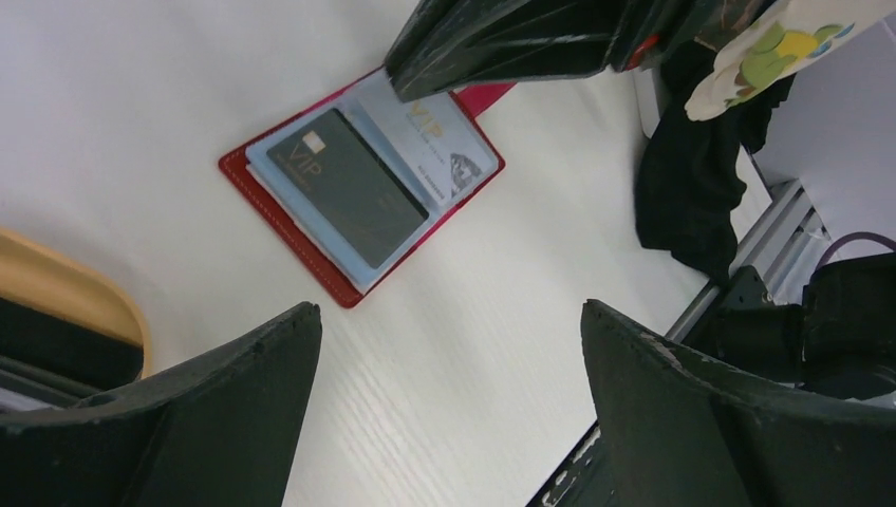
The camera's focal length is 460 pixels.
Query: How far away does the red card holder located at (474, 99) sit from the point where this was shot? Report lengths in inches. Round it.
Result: 12 inches
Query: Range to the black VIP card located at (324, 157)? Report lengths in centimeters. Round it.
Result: 26 centimeters
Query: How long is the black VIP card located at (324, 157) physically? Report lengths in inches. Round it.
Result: 3 inches
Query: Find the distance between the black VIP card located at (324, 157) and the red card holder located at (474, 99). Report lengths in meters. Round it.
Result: 0.12 meters
